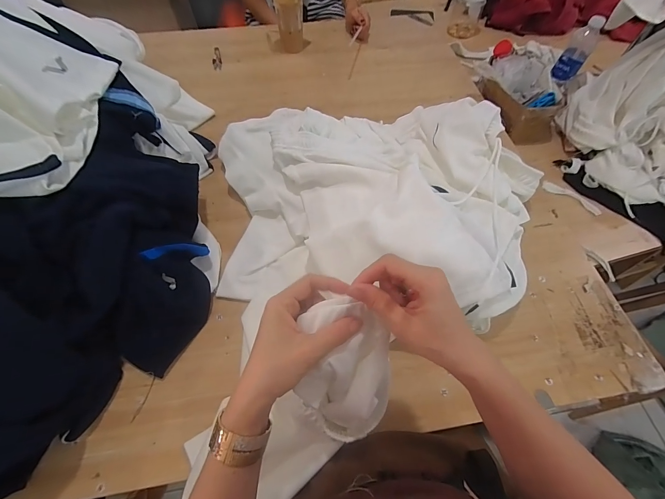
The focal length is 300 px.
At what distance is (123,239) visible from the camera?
0.425 metres

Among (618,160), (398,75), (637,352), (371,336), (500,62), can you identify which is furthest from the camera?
(398,75)

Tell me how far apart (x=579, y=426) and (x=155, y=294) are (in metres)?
1.451

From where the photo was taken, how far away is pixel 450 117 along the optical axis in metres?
0.578

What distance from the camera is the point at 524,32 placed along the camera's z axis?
1022 mm

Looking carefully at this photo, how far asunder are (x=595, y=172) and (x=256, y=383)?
34.12 inches

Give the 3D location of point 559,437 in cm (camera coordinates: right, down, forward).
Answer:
(19.8, 16.3, 26.3)

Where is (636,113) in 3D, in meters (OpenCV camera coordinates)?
(0.642, -0.288, 0.640)

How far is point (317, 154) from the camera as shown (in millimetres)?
569

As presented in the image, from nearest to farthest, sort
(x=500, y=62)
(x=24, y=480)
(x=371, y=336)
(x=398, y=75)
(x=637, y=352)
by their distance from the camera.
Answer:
(x=371, y=336) → (x=24, y=480) → (x=637, y=352) → (x=500, y=62) → (x=398, y=75)

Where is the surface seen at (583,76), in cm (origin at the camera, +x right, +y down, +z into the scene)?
(64.1, -44.0, 77.2)

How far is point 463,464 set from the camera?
0.376 metres

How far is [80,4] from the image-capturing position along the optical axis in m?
1.466

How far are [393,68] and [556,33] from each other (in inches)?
24.71

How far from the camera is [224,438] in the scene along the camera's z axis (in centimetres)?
25.3

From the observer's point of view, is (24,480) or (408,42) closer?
(24,480)

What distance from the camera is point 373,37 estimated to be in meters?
0.949

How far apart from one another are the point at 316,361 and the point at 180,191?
0.380 m

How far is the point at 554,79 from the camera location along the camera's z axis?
0.772 metres

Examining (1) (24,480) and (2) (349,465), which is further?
(1) (24,480)

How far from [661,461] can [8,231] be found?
1.863 metres

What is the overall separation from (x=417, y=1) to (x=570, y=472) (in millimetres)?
1403

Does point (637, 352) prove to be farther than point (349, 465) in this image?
Yes
